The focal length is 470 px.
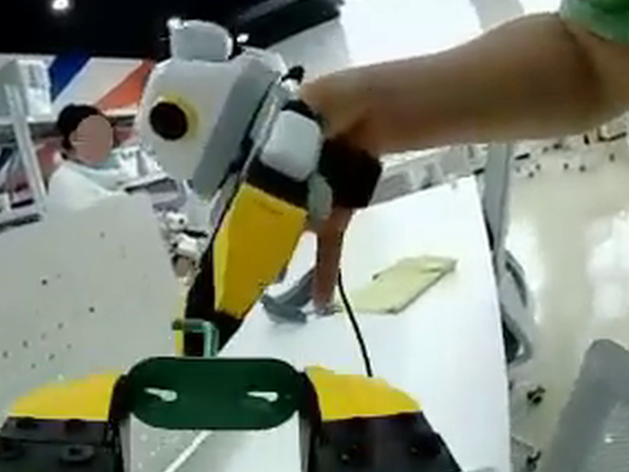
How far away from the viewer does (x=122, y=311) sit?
54.3 cm

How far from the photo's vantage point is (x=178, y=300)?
646mm

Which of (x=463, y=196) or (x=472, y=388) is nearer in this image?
(x=472, y=388)

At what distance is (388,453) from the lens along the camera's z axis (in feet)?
0.26

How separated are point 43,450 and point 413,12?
594.9 cm

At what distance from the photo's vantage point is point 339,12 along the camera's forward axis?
220.20 inches

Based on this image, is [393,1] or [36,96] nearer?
[36,96]

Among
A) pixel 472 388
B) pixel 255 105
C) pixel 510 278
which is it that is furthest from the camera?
pixel 510 278

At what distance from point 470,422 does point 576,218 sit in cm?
305.9

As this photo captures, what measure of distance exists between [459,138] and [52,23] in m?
4.09

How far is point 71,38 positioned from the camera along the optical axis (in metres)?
3.48

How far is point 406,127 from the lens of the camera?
30.7 centimetres

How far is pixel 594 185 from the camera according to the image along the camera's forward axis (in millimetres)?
3453

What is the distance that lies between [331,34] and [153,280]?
575.6 cm

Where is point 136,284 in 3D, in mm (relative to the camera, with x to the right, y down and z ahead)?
(-227, 68, 575)

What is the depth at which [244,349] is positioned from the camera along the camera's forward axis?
952 mm

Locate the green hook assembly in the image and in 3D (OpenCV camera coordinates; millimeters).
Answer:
(207, 391), at (-25, 40, 112)

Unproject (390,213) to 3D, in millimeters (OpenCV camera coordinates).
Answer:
(297, -79, 1800)
